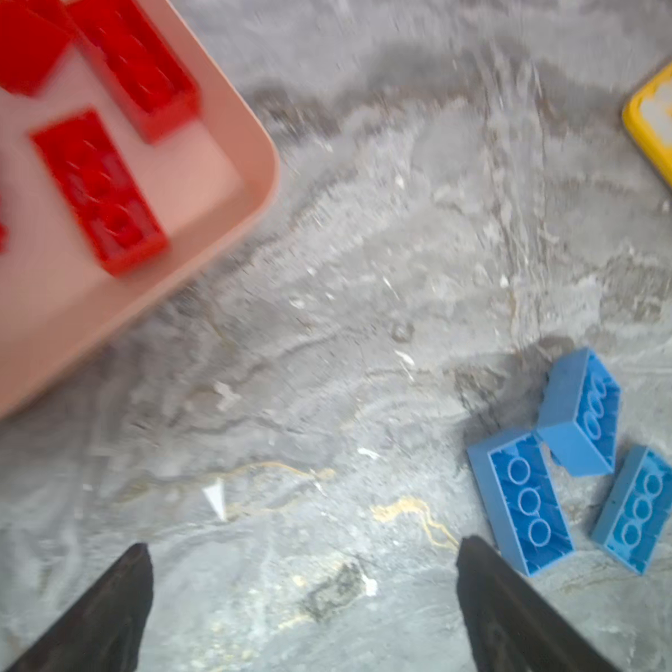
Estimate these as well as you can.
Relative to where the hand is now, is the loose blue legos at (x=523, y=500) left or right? right
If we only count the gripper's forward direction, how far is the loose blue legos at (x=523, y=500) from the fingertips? 8.6 centimetres
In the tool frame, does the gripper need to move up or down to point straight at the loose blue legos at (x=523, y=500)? down
